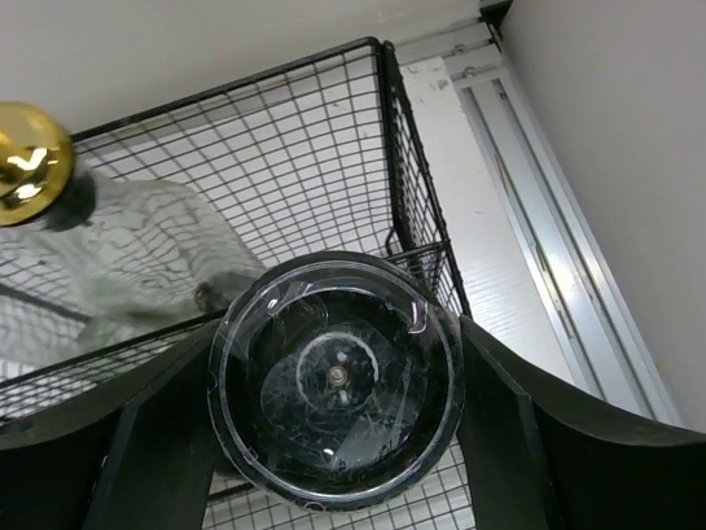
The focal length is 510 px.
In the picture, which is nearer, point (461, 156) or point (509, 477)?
point (509, 477)

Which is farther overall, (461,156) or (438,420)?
(461,156)

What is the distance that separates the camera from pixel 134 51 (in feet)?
1.43

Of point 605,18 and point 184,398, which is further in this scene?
point 605,18

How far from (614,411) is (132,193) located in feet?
0.54

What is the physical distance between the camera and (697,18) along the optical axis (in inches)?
11.70

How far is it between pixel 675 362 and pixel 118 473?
415mm

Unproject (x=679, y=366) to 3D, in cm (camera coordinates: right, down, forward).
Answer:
(24.5, 7.6, 37.8)

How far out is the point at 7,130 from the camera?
0.13 meters

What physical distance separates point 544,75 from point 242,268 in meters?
0.36

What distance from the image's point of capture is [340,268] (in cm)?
13.7

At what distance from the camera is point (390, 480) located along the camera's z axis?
124 millimetres

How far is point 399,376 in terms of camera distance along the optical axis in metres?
0.13

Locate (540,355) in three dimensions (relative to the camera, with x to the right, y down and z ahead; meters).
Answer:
(0.149, 0.072, 0.403)

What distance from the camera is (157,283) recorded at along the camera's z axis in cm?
20.8

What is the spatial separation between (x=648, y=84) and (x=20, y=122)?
0.37 m

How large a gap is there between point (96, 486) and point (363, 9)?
0.48 metres

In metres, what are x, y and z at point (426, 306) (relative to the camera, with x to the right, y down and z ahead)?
(0.020, 0.011, 0.135)

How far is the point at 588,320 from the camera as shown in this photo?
1.364ft

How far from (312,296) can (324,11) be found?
0.40 meters

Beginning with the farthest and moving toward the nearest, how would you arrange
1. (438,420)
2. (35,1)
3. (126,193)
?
(35,1), (126,193), (438,420)

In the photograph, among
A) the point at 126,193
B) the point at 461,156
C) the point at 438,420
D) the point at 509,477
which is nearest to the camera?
the point at 509,477

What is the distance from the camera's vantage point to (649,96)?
0.35 meters
